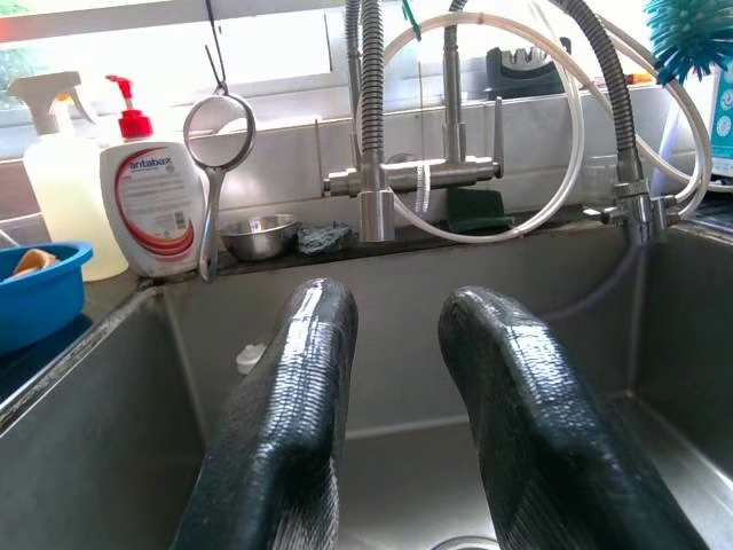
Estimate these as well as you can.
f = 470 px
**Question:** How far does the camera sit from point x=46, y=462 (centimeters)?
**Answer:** 26.7cm

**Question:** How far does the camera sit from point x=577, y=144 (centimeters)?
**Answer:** 49.6cm

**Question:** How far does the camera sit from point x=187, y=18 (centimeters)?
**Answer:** 46.4cm

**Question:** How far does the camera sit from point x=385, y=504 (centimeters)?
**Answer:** 44.8cm

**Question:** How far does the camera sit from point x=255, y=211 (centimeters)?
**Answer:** 50.3cm

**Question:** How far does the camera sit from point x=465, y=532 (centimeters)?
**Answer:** 41.2cm

